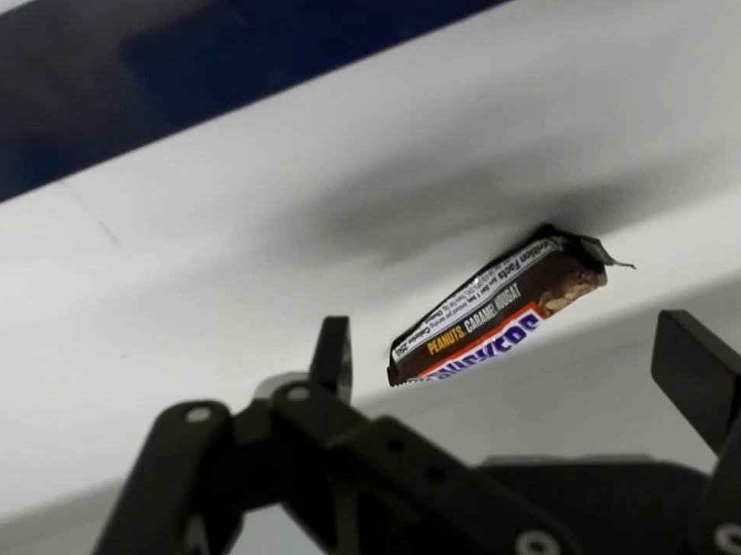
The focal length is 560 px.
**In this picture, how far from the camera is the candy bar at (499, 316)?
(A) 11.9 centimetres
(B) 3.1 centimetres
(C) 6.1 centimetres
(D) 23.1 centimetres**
D

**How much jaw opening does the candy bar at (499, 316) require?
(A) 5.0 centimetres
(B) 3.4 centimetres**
B

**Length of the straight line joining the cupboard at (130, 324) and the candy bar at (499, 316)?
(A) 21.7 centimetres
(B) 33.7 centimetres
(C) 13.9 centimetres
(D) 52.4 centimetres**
C

